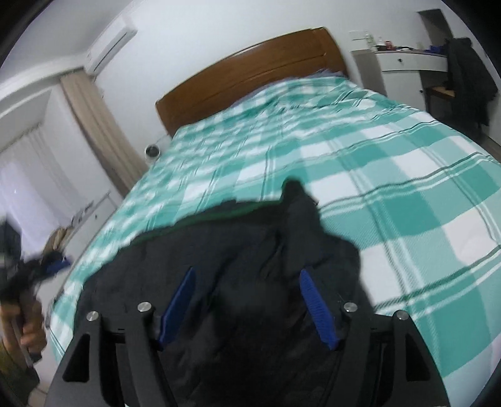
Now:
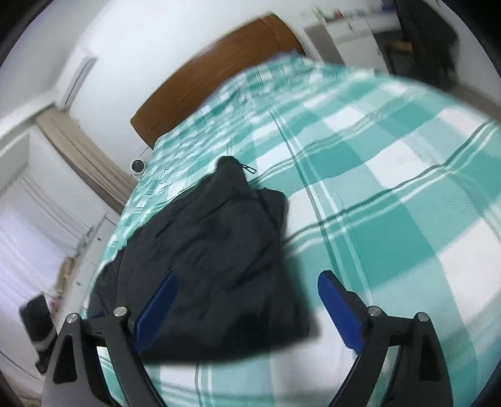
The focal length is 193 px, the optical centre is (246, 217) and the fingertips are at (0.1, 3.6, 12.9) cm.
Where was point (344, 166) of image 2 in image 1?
[424, 227]
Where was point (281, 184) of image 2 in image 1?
[350, 230]
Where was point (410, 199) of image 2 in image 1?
[483, 282]
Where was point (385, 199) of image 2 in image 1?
[465, 278]
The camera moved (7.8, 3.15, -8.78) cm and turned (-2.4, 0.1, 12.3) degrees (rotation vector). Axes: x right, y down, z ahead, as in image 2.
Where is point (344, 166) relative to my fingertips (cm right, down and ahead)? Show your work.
In image 1: (424, 227)
Lens distortion: too large to triangulate
Depth by eye ≈ 25.0 cm
Right of the camera ≈ 14.4 cm
Down from the camera ≈ -7.4 cm
Offset = (right, down, depth) - fingertips = (14.4, -7.4, 25.0) - (0.1, 3.6, 12.9) = (14.3, -11.0, 12.1) cm
Between the fingers? no
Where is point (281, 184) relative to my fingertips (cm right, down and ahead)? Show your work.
In image 1: (350, 230)
Lens distortion: too large to triangulate
Depth by eye ≈ 31.4 cm
Right of the camera ≈ 5.8 cm
Down from the camera ≈ -5.5 cm
Offset = (right, down, depth) - fingertips = (5.8, -5.5, 31.4) - (0.1, 3.6, 12.9) = (5.7, -9.1, 18.5) cm
Between the fingers? no
